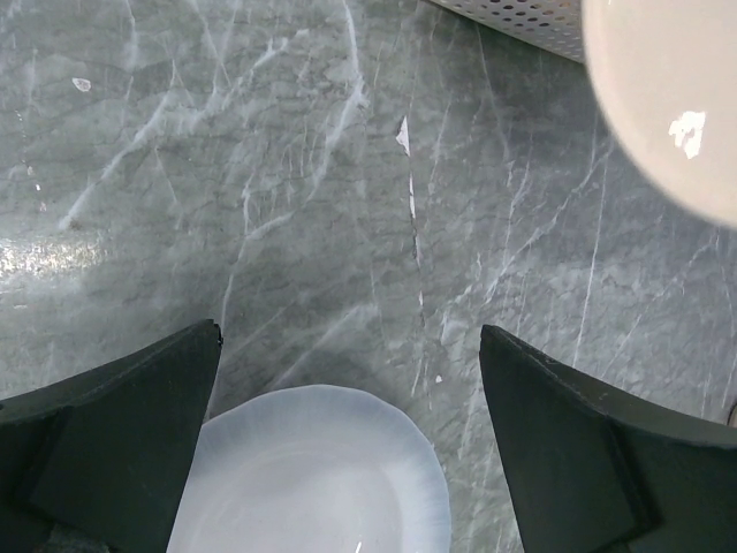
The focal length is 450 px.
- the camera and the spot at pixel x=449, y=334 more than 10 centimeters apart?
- yes
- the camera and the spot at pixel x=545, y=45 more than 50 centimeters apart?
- no
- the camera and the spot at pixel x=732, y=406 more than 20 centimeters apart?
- yes
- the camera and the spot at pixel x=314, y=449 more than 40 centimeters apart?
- no
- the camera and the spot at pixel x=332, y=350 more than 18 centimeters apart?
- yes
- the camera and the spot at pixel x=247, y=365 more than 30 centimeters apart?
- no
